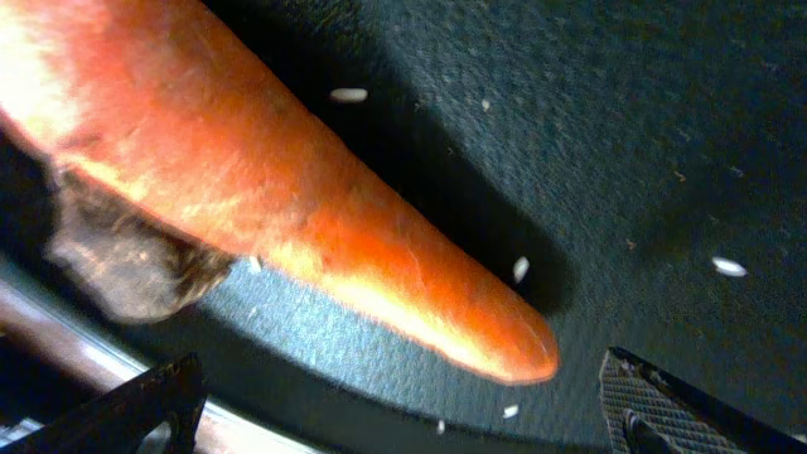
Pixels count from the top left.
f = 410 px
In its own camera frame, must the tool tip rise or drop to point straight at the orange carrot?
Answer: up
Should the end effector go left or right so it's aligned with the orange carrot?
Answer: left
